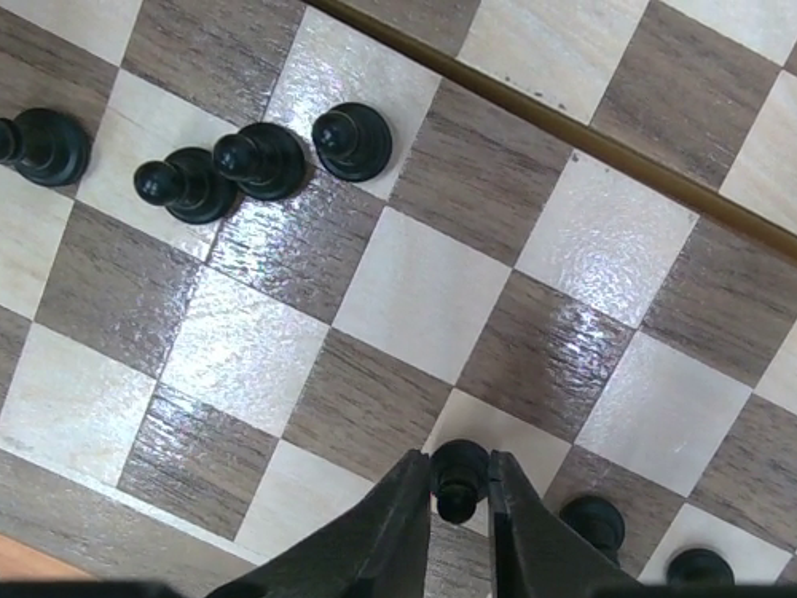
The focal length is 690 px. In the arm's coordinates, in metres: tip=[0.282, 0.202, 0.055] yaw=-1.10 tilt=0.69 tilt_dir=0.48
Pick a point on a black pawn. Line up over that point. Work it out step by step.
Black pawn: at (34, 142)
Spot straight below the gripper: (459, 463)
Gap right in the picture: about -0.084 m
Gap up in the picture: about 0.067 m
Picture right, in the arm's axes = (cos(yaw), sin(yaw)) = (cos(-1.10), sin(-1.10)) = (0.454, -0.891)
Picture up, in the arm's axes = (-sin(yaw), cos(yaw)) = (0.891, 0.454)
Move = gap right * picture right + gap up * picture up = -0.084 * (0.454, -0.891) + 0.067 * (0.891, 0.454) = (0.022, 0.105) m
Target = tip + move = (0.282, 0.202) + (0.022, 0.105) = (0.304, 0.307) m
Length of the move = sqrt(0.022^2 + 0.105^2) = 0.107 m
Lined up before moving (within 0.02 m)? 0.107 >= 0.02, so no
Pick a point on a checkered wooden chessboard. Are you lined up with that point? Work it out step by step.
Checkered wooden chessboard: at (490, 299)
Spot straight below the gripper: (459, 463)
Gap right in the picture: about 0.007 m
Gap up in the picture: about 0.036 m
Picture right, in the arm's axes = (cos(yaw), sin(yaw)) = (cos(-1.10), sin(-1.10)) = (0.454, -0.891)
Picture up, in the arm's axes = (-sin(yaw), cos(yaw)) = (0.891, 0.454)
Move = gap right * picture right + gap up * picture up = 0.007 * (0.454, -0.891) + 0.036 * (0.891, 0.454) = (0.035, 0.010) m
Target = tip + move = (0.282, 0.202) + (0.035, 0.010) = (0.317, 0.212) m
Length of the move = sqrt(0.035^2 + 0.010^2) = 0.036 m
Lined up (within 0.02 m)? 0.036 >= 0.02, so no
